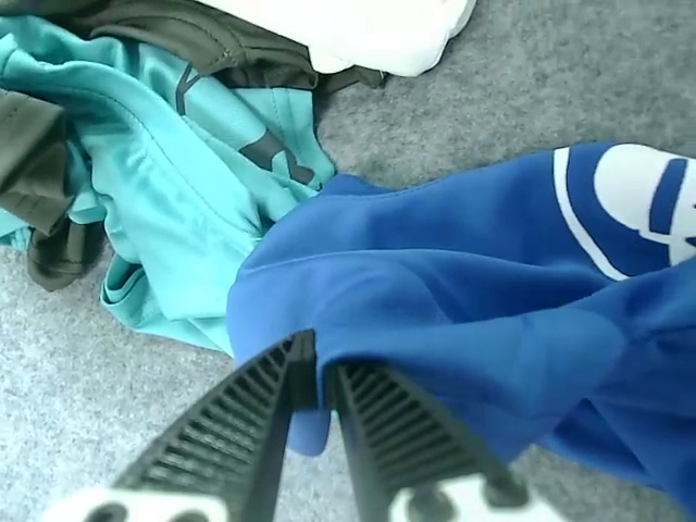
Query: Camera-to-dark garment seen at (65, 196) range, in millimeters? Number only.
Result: 215
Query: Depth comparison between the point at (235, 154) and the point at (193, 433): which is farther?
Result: point at (235, 154)
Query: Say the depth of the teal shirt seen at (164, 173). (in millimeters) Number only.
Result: 217
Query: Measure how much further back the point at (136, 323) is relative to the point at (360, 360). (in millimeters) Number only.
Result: 132
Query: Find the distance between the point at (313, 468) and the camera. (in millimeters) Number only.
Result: 240
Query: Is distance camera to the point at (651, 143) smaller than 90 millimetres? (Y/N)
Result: N.
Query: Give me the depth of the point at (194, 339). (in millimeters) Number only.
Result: 245
